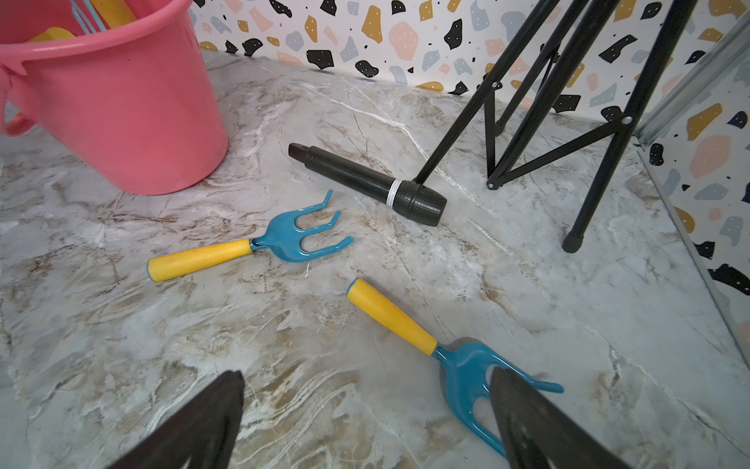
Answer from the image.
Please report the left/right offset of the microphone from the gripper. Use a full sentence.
Taken left-right from the claw, the microphone is located 0.7 centimetres left.
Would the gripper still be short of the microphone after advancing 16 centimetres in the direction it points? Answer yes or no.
Yes
